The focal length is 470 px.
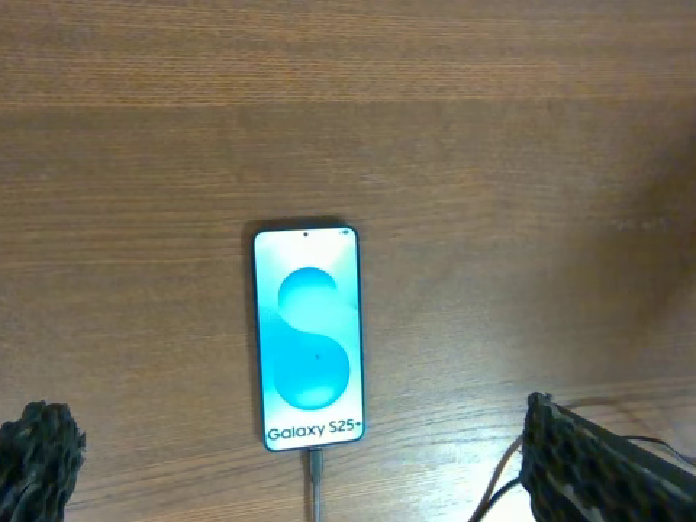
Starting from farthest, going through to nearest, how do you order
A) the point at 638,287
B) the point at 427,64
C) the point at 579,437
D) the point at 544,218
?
1. the point at 638,287
2. the point at 544,218
3. the point at 427,64
4. the point at 579,437

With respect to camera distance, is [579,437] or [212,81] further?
[212,81]

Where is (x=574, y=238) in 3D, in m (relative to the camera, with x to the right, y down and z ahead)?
(0.183, -0.018, 0.400)

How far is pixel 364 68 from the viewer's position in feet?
1.113

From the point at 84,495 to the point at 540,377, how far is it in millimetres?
354

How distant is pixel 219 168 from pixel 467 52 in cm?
20.5

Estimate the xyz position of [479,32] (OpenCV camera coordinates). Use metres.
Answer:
(0.097, -0.172, 0.363)

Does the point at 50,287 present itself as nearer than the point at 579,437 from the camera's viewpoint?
No

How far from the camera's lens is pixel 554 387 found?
0.404 m

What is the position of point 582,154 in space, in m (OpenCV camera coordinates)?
(0.187, -0.086, 0.396)

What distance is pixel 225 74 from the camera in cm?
31.1

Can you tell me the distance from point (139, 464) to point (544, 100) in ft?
1.328

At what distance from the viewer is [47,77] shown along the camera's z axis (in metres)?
0.279

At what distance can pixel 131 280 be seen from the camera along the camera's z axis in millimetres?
302

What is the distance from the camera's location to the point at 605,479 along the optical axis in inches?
2.94

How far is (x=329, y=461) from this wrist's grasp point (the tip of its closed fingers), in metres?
0.281

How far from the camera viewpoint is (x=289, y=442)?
332 millimetres

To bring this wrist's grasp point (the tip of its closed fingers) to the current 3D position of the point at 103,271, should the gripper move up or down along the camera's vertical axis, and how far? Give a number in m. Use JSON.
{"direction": "up", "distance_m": 0.027}

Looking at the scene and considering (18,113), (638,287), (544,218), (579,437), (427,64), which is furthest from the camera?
(638,287)

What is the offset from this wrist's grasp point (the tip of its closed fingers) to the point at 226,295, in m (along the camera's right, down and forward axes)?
(-0.075, -0.010, 0.226)

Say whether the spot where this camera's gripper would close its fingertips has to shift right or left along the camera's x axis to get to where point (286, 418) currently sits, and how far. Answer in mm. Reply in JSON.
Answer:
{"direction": "left", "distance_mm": 34}

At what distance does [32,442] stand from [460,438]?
1.162 ft

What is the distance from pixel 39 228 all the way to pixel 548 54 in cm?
39.2

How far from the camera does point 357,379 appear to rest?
341 mm

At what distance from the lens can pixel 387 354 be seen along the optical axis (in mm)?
359

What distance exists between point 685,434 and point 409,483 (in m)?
0.265
